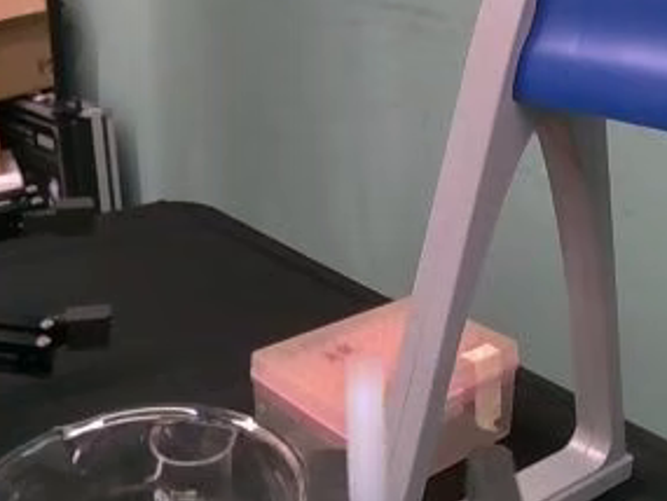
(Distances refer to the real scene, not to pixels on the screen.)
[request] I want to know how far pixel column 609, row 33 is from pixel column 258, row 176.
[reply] 1.057 m
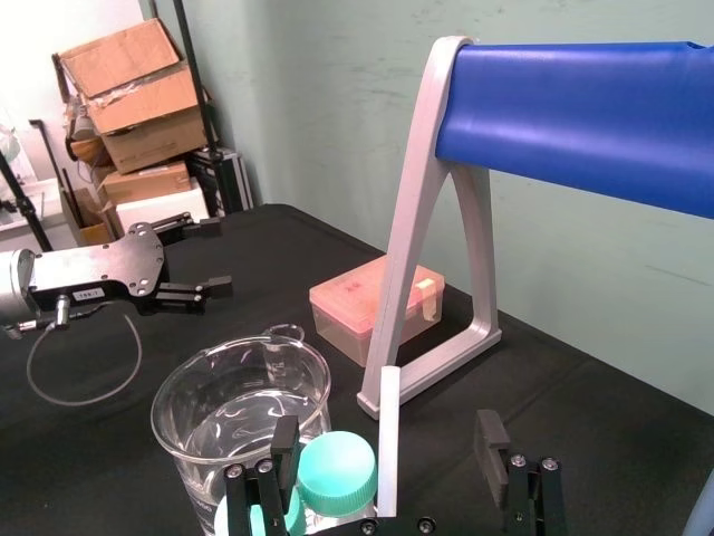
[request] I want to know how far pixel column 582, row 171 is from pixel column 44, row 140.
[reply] 2.518 m
